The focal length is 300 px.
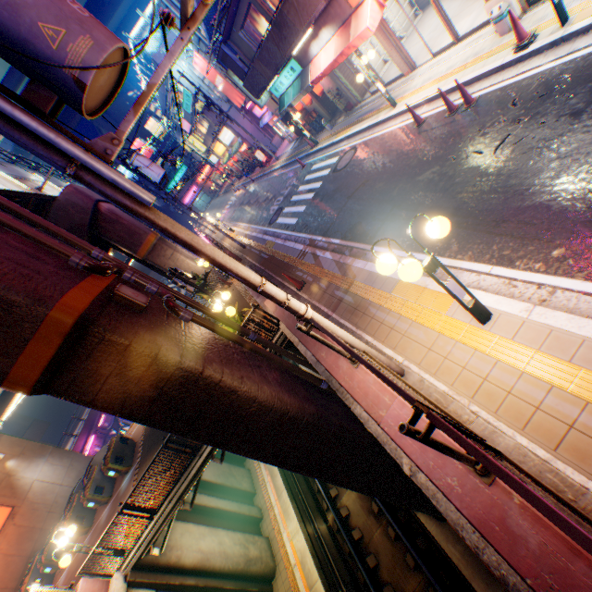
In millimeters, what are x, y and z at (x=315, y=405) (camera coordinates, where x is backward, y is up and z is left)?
(-6676, -2472, -449)

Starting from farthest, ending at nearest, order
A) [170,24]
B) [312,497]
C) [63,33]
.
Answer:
[312,497], [170,24], [63,33]

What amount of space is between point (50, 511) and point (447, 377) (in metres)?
24.5

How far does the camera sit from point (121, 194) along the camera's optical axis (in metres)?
3.10

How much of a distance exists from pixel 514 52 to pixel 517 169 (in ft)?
13.4

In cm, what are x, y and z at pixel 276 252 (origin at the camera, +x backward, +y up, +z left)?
(-1423, 207, 96)

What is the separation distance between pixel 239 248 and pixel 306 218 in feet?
28.0

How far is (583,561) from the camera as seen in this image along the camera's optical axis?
213 centimetres

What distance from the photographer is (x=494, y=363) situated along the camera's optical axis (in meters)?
4.22

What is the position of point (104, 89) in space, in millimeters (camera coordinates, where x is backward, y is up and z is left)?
(-3025, 2113, 1952)

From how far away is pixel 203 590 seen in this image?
10773 millimetres

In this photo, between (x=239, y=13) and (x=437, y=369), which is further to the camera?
(x=239, y=13)

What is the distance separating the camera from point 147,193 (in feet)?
10.2

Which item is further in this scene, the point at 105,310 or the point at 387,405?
the point at 105,310

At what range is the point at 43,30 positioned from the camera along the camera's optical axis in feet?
7.83

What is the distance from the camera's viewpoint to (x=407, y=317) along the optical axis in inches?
232

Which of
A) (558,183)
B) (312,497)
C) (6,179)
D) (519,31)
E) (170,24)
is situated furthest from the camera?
(312,497)

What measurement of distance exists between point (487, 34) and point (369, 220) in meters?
6.64

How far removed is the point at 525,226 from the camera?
5148 millimetres

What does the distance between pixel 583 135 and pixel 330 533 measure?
615 inches

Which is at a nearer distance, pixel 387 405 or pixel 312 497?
pixel 387 405

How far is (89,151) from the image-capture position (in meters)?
2.96

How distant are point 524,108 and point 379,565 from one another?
1467 cm
